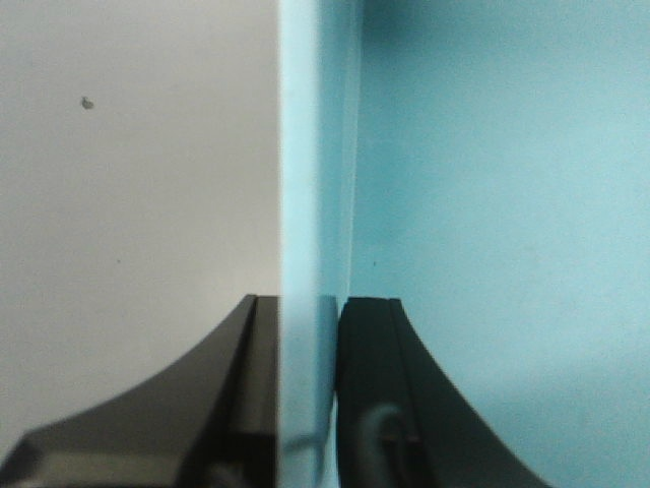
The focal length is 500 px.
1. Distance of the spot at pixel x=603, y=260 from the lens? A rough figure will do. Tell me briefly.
Looks like 190 millimeters.
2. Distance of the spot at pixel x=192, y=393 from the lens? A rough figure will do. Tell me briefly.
Looks like 73 millimeters.
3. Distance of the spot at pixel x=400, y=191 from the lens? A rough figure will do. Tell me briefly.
Looks like 196 millimeters.
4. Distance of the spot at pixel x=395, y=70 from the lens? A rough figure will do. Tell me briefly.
Looks like 191 millimeters.
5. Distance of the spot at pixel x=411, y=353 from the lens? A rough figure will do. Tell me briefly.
Looks like 91 millimeters.
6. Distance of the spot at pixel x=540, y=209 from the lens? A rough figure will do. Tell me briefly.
Looks like 186 millimeters.
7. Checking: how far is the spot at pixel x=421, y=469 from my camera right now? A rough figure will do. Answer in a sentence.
It's 64 millimeters away.
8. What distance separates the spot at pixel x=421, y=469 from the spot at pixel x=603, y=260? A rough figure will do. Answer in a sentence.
It comes to 159 millimeters.
